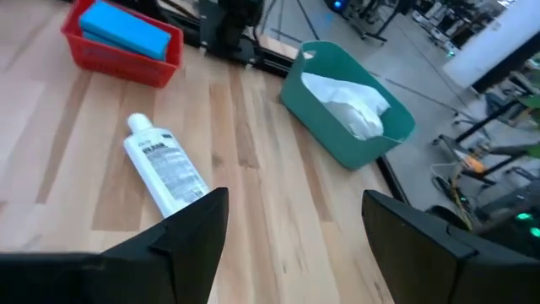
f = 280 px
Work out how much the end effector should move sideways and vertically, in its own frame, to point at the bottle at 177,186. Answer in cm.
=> left: 11.9 centimeters, down: 9.3 centimeters
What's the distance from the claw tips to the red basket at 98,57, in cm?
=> 40.5 centimeters
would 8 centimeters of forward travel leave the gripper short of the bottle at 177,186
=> yes
